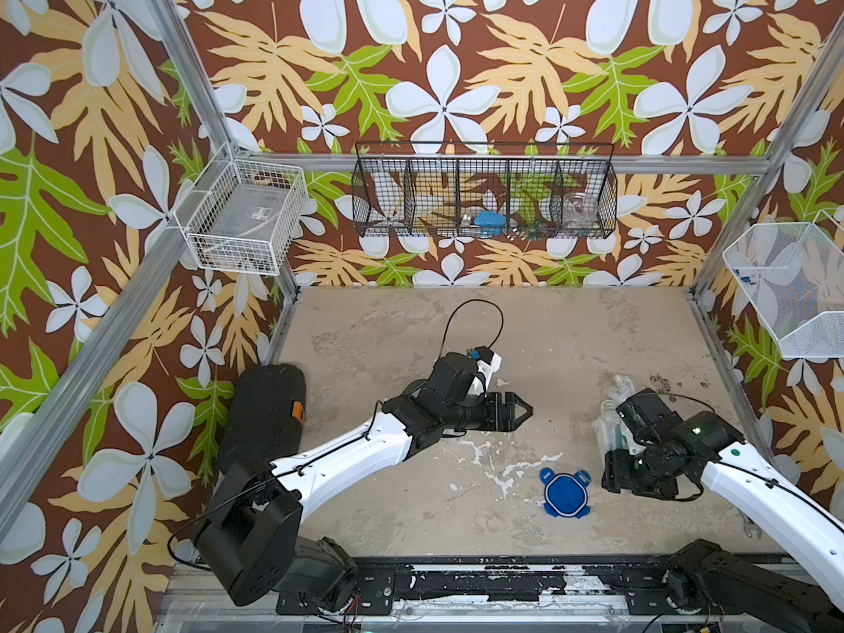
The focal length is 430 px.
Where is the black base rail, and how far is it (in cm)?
(636, 586), 76.1 cm
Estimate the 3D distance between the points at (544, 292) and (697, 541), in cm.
72.0
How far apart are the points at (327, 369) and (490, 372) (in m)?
0.494
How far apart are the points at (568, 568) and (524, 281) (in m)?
0.753
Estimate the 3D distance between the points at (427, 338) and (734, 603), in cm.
80.3
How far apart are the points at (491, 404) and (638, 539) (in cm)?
41.2
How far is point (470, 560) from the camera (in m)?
0.810
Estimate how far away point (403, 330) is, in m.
1.144
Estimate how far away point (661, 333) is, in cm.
114.7
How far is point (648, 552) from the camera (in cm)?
80.6
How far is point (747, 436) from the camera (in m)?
0.972
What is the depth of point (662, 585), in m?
0.761
